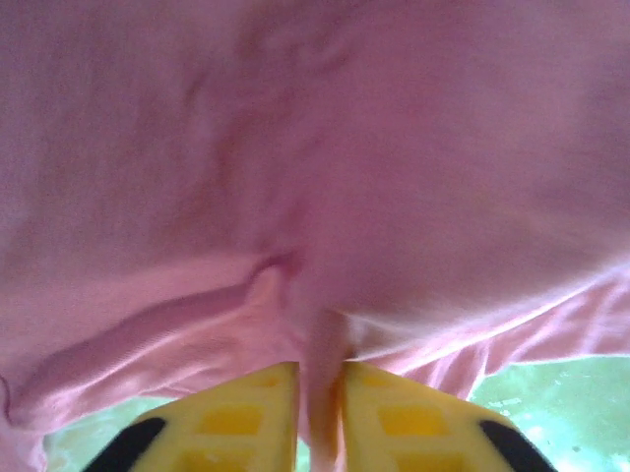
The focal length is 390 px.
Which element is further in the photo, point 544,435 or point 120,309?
point 544,435

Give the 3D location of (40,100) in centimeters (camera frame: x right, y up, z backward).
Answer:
(-7.5, 3.7, -10.5)

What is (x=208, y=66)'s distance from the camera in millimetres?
105

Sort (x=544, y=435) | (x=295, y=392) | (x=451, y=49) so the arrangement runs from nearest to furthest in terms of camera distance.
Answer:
1. (x=295, y=392)
2. (x=451, y=49)
3. (x=544, y=435)

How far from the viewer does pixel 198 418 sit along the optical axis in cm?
6.6

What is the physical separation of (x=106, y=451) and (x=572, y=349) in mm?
183

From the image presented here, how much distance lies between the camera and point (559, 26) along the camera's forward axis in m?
0.11

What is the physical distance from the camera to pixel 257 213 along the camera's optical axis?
4.62 inches

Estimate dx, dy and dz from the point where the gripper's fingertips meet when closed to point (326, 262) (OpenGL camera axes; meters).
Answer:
(0.002, 0.022, -0.020)

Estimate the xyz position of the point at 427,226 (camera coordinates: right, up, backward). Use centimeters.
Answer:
(3.4, 0.3, -11.5)

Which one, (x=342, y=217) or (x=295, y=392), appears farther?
(x=342, y=217)

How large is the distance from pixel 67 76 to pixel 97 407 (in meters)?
0.11

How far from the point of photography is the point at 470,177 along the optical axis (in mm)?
114

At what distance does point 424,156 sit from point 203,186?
66 mm

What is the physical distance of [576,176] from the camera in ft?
0.39

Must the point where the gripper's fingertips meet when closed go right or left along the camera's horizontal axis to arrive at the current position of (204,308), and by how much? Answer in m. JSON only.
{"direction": "left", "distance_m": 0.037}

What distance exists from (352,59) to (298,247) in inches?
2.19

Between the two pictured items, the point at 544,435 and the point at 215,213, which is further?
the point at 544,435

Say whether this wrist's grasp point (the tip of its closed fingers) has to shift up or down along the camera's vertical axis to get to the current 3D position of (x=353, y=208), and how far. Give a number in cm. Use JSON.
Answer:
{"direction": "up", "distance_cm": 3.8}

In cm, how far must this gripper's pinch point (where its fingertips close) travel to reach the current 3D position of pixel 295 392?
1.3

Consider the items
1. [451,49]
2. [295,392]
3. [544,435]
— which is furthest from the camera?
[544,435]

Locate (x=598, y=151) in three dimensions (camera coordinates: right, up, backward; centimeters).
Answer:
(8.7, 2.6, -11.7)

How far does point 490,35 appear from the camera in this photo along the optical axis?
10.7 centimetres

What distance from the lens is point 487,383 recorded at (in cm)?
16.9

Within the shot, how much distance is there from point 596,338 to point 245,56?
0.18 m

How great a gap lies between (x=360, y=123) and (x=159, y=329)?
3.52 inches

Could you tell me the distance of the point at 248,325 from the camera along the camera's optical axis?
12.7 centimetres
